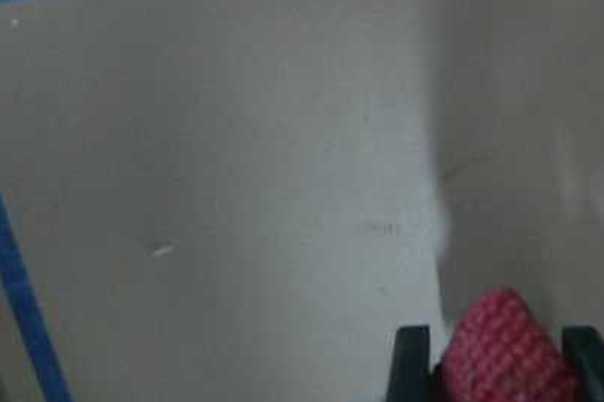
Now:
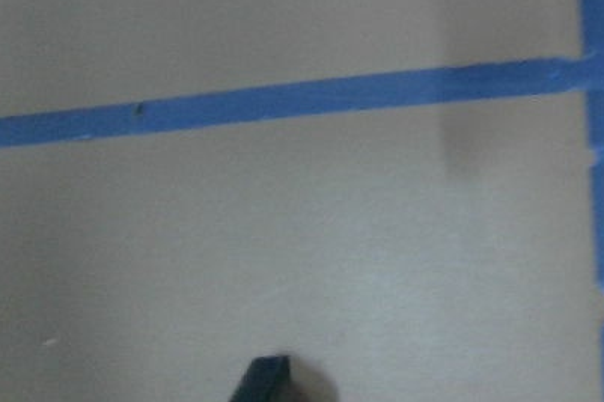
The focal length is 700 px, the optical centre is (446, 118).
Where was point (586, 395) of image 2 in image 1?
out of view
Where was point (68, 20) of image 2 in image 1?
out of view
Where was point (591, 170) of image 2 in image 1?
out of view
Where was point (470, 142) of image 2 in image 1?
out of view
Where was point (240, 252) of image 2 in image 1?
[421, 107]
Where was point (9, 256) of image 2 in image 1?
[100, 139]
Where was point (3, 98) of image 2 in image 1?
out of view
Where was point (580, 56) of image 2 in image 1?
out of view
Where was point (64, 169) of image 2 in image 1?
[166, 8]
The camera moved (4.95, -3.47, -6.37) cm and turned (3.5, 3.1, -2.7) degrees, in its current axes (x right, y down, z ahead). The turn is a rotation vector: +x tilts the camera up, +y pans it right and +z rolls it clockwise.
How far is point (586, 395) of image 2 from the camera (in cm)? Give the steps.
Match in image 1: out of view, so can't triangulate
Estimated depth ≈ 20.3 cm
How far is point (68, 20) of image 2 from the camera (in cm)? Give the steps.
Match in image 1: out of view, so can't triangulate
Estimated depth ≈ 20.9 cm
